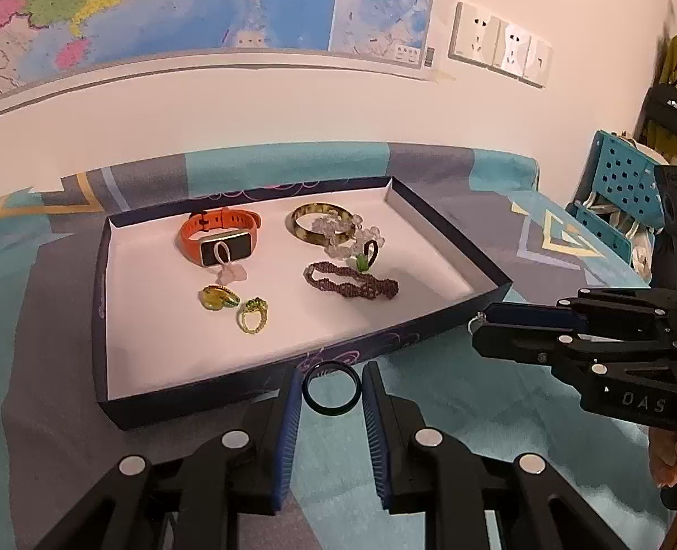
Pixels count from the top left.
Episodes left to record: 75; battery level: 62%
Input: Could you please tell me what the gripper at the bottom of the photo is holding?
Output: A dark ring.
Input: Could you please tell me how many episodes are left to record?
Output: There are 75 episodes left to record.
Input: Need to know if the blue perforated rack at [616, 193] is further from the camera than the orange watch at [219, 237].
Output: yes
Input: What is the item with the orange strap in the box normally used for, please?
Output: It is normally worn on the wrist to tell the time.
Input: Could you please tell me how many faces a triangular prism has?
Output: A triangular prism has five faces.
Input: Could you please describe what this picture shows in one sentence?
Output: A black gripper holds a dark ring in front of a shallow box of jewellery and a watch, on a patterned cloth below a wall map, with another black gripper at the right.
